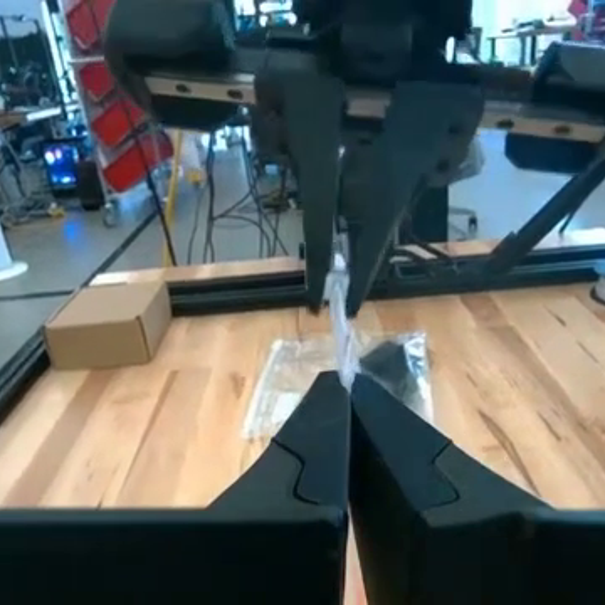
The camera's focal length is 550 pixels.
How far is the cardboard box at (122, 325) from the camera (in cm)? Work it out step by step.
Actual size ~ 13.1 cm
Edges: (44, 332), (169, 321)
Size in the image = sqrt((169 - 44)**2 + (332 - 321)**2) = 125 px
Depth = focal length * actual size / size in the image = 550 * 13.1 / 125 = 57.6 cm
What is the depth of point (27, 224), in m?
4.16
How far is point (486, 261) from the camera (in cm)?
64.4
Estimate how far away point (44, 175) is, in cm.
396.5
